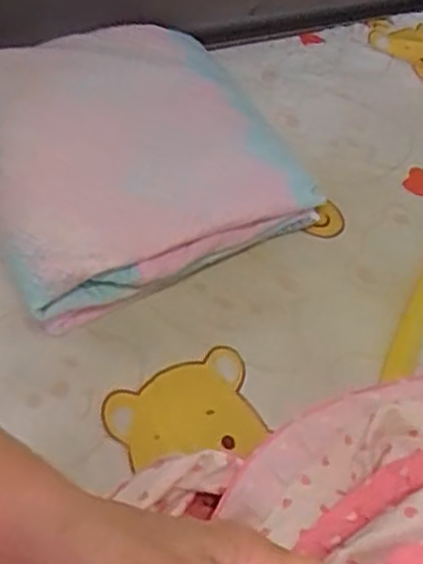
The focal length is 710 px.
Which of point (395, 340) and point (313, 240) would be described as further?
point (313, 240)

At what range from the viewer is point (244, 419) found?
96.5cm

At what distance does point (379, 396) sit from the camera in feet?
2.970

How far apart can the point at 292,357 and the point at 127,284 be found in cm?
25.3

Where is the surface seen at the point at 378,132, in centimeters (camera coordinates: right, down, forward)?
(31.3, -27.8, 128.2)

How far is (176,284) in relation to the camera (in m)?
1.059

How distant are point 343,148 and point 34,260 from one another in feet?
2.095

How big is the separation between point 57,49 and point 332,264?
571mm

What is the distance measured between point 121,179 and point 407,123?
0.593m

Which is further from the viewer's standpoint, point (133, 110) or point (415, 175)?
point (415, 175)

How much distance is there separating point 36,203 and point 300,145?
471 mm

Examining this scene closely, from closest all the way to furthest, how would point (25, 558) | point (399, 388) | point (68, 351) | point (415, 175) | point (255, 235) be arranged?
1. point (25, 558)
2. point (399, 388)
3. point (68, 351)
4. point (255, 235)
5. point (415, 175)

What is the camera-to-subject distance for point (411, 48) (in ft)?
4.706

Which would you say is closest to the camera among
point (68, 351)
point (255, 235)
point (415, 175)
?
point (68, 351)

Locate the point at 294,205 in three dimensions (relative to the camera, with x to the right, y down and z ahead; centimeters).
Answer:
(12.9, -11.9, 108.0)

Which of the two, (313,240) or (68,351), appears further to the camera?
(313,240)

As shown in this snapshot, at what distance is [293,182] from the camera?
109.3cm

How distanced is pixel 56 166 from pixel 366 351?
516mm

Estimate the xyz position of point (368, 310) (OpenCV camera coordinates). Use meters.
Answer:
(0.241, 0.041, 1.092)

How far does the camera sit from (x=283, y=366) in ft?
3.289

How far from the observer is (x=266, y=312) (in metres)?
1.072

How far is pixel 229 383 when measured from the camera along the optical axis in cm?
98.5

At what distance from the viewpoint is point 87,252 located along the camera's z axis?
0.925 m
